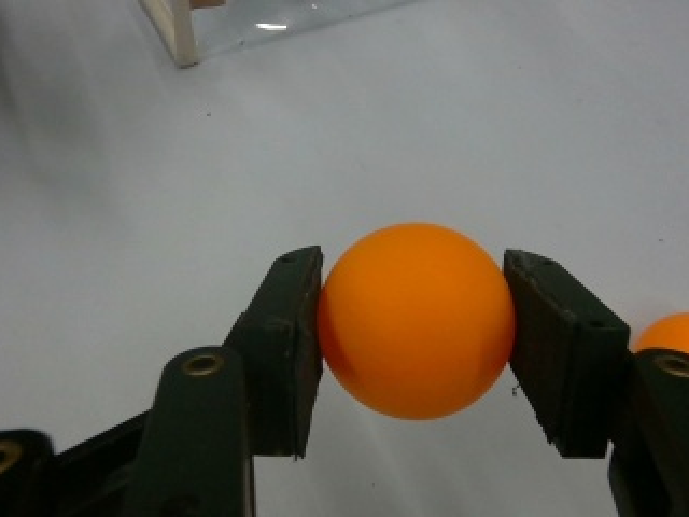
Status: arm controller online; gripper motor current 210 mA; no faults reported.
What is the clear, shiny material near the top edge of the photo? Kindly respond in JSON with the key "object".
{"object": "a piece of transparent material that looks like plastic"}

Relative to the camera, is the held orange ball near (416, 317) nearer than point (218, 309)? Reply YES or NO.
YES

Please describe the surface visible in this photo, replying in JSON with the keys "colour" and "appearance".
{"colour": "light grey or white", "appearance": "mostly plain, with a few small dark specks"}

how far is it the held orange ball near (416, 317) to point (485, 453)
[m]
0.102 metres

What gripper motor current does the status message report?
The reported gripper motor current is 210 mA.

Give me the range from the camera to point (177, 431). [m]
0.058 metres

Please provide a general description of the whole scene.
A dark two-fingered gripper holds an orange ball above a pale, mostly plain surface. Part of another orange object is visible at the right edge, behind one of the fingers. Near the top are a cream-coloured piece and some clear, shiny material.

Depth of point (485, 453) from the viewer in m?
0.155 metres

